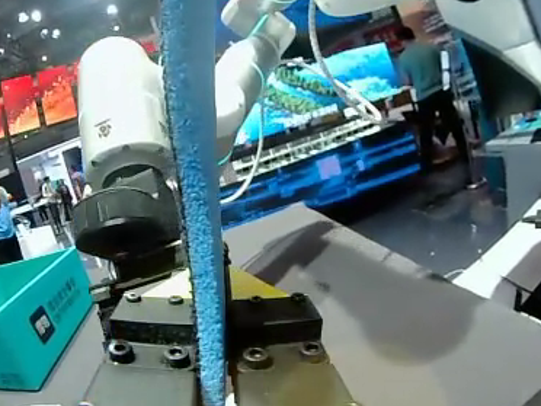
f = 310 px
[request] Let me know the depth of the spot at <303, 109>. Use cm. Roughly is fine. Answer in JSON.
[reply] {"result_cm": 250}
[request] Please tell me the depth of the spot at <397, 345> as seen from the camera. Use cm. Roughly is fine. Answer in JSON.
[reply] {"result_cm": 31}
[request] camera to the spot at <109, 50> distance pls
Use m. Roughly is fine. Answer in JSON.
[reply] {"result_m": 0.29}
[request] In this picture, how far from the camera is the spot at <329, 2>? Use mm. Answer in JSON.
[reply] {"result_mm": 283}
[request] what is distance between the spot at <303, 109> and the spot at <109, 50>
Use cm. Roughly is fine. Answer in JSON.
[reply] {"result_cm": 234}
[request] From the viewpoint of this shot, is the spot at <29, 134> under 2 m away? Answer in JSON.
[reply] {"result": false}
